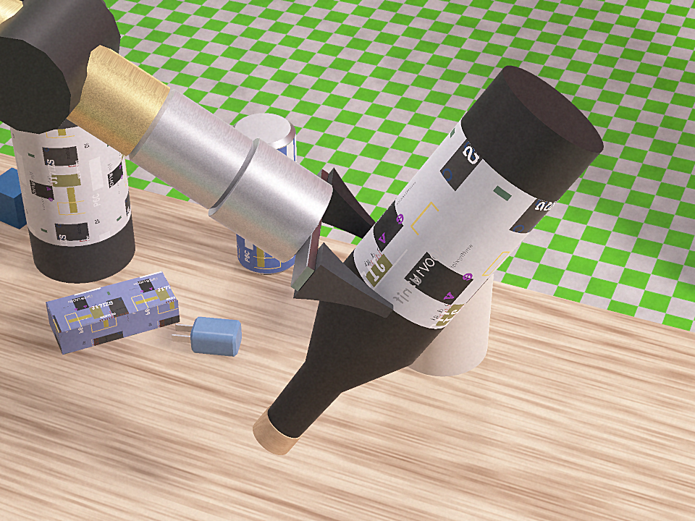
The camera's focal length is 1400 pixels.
Query: Under 200 cm from the camera, the plug at <211, 336>?
Result: yes
Query: What depth does the camera see the bottle at <440, 242> at? Roughly is fine. Tell me briefly.
Result: Close to 83 cm.
Query: What's the range from the camera to the spot at pixel <382, 90>? Roughly is fine. Answer in a sentence.
Result: It's about 299 cm away.
Query: Which is nearer in depth, the box at <112, 312> or the spot at pixel <410, 93>? Answer in a sentence.
Result: The closer one is the box at <112, 312>.
